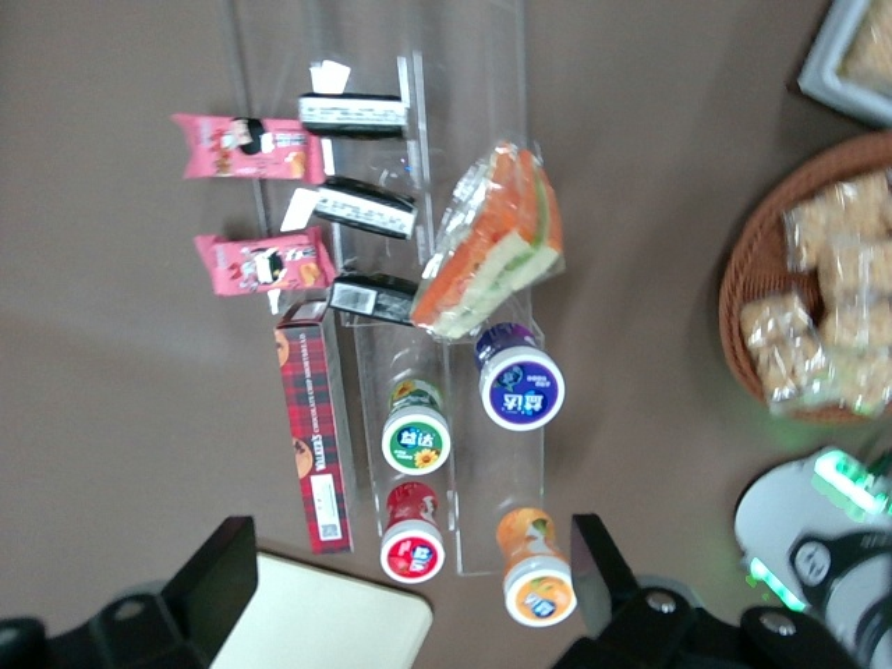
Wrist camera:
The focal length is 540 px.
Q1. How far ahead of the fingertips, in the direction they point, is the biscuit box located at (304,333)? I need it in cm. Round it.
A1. 31

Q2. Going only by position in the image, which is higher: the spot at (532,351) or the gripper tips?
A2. the spot at (532,351)

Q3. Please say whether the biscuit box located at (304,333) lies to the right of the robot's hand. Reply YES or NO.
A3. NO

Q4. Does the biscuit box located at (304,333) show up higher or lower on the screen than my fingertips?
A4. higher

